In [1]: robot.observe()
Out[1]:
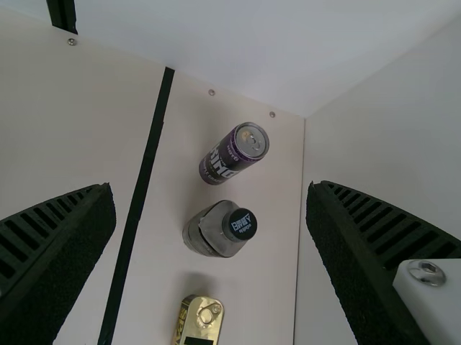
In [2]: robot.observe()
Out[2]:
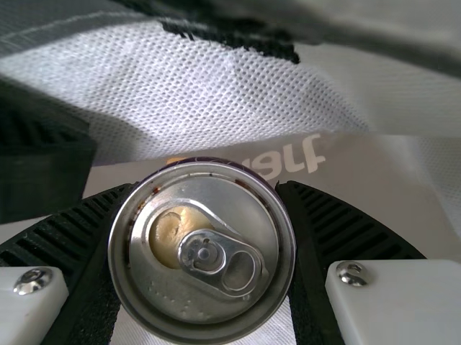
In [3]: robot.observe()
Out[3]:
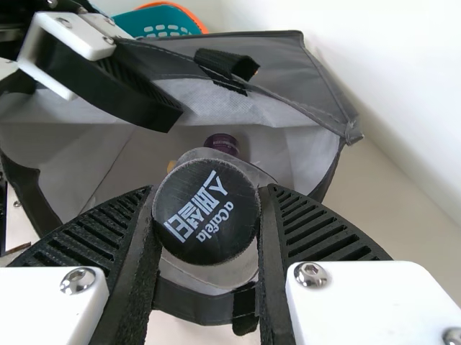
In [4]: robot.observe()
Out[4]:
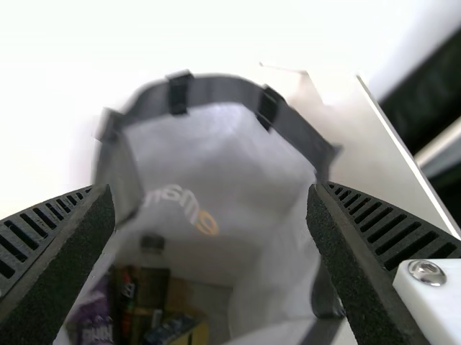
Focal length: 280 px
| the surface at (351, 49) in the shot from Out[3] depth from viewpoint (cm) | 41.3 |
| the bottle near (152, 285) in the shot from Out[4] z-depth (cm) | 48.7 |
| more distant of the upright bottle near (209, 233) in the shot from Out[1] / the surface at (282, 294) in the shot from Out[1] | surface at (282, 294) in the shot from Out[1] |
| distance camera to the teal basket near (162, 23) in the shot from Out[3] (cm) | 73.0 |
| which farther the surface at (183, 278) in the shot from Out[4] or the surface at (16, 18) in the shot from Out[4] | surface at (183, 278) in the shot from Out[4] |
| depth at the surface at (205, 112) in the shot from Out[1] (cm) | 54.5 |
